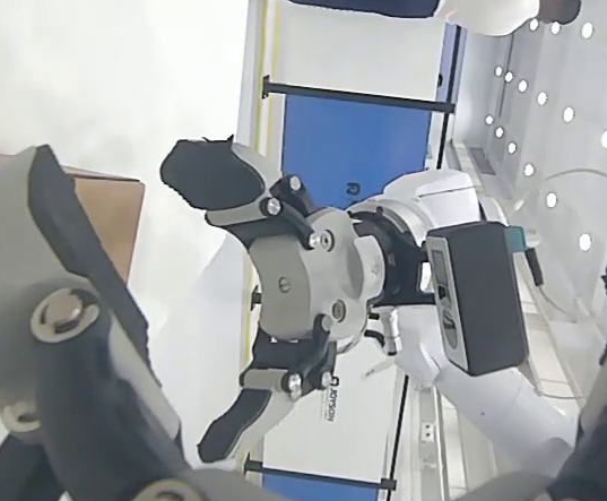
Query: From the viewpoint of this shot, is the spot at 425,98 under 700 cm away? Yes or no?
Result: Yes
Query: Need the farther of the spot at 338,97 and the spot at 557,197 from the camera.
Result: The spot at 557,197
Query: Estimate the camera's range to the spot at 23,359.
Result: Approx. 9 cm
